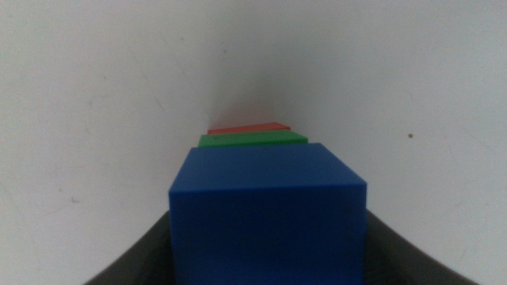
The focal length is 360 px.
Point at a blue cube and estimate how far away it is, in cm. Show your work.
Pixel: (268, 207)
Endpoints: (170, 214), (365, 214)
Span in the image = 365 - 170 = 195 px
Real span ~ 5.5 cm
Depth = focal length * real span / span in the image = 360 * 5.5 / 195 = 10.2 cm
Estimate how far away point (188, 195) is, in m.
0.100
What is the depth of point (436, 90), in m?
0.265
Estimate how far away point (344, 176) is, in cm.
11.0
